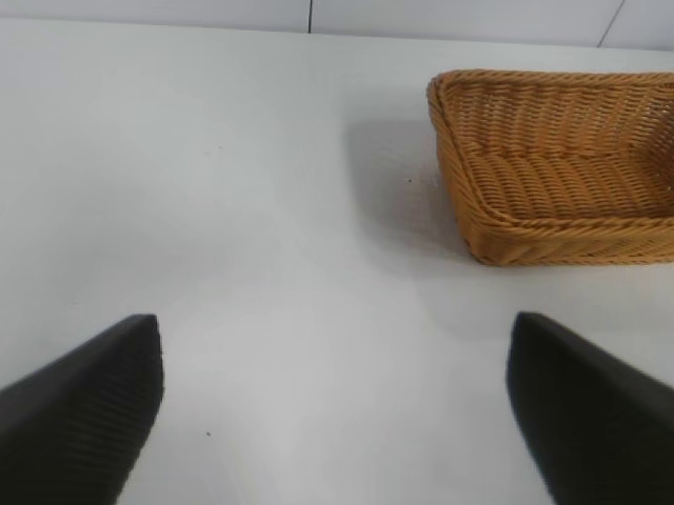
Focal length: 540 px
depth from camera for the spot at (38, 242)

About 17.2 inches from the camera.

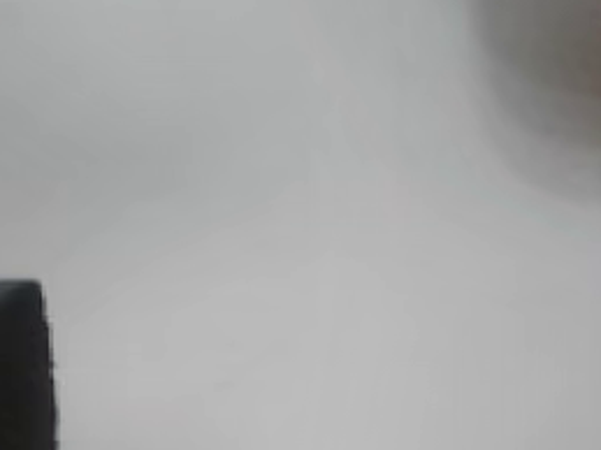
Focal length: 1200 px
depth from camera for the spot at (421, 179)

About 17.7 inches from the camera.

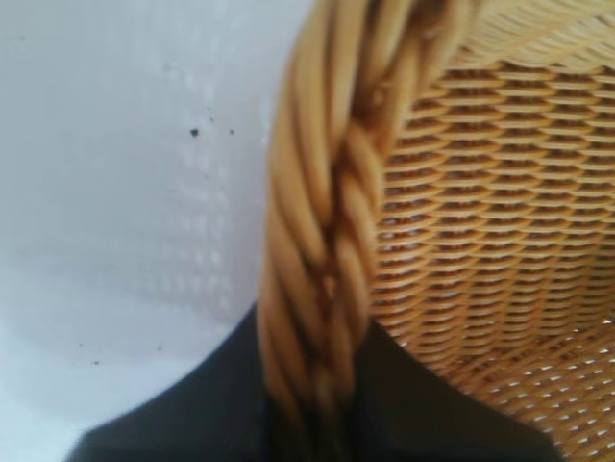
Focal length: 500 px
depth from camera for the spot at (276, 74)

About 5.9 inches from the camera.

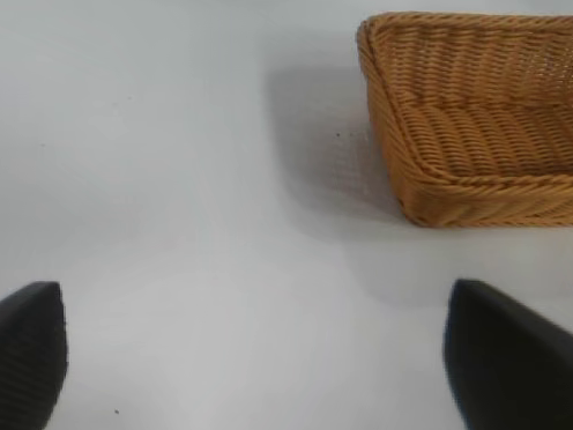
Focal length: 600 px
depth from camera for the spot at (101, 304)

About 15.6 inches from the camera.

